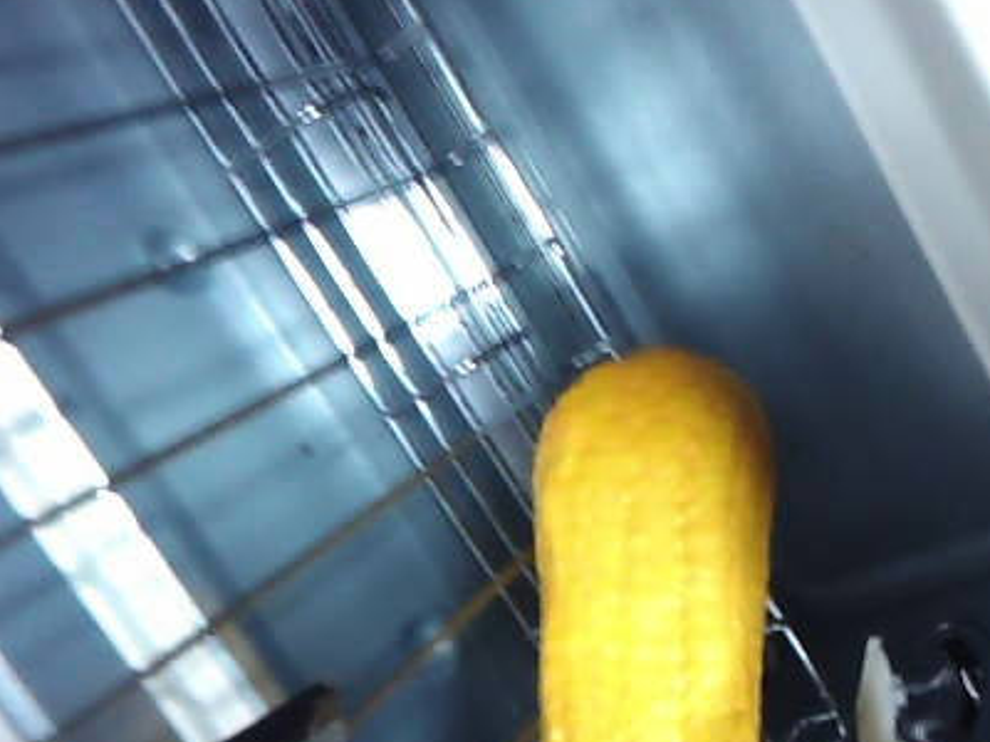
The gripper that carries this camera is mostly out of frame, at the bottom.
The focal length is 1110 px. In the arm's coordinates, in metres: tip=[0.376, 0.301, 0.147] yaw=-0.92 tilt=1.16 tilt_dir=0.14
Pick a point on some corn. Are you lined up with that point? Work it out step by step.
Corn: pixel (654, 701)
Spot straight below the gripper: (610, 714)
Gap right in the image ≈ 0.008 m
Gap up in the image ≈ 0.004 m
Image right, in the arm's axes = (cos(yaw), sin(yaw)) = (cos(-0.92), sin(-0.92)) = (0.606, -0.796)
Image up, in the arm's axes = (-sin(yaw), cos(yaw)) = (0.796, 0.606)
Move = gap right · image right + gap up · image up = 0.008 · (0.606, -0.796) + 0.004 · (0.796, 0.606) = (0.008, -0.004) m
New position = tip + move = (0.376, 0.301) + (0.008, -0.004) = (0.384, 0.297) m
Length of the move = √(0.008² + (-0.004)²) = 0.009 m
Lined up (within 0.02 m)? 0.009 < 0.02, so yes
